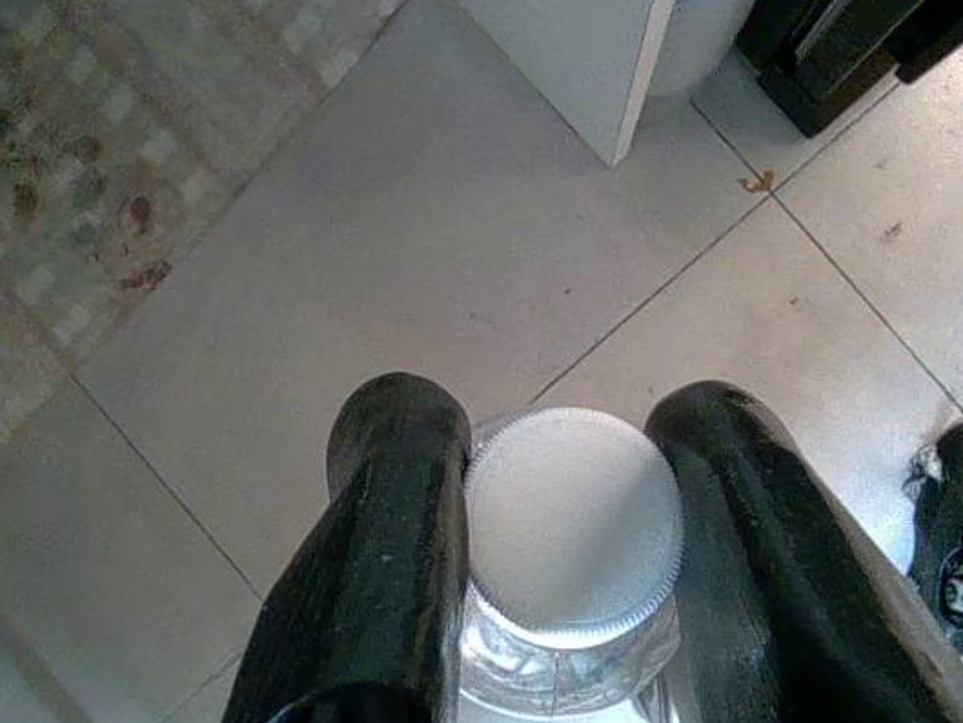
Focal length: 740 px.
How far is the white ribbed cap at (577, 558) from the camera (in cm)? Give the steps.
True size: about 2.9 cm
Edge pixels: (567, 409), (583, 647)
Size in pixels = sqrt((583 - 567)^2 + (647 - 409)^2) = 239 px
Depth = focal length * true size / size in pixels = 740 * 2.9 / 239 = 9.0 cm
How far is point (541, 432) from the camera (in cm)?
9.3
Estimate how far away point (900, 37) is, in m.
0.527
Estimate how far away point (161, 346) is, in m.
0.712
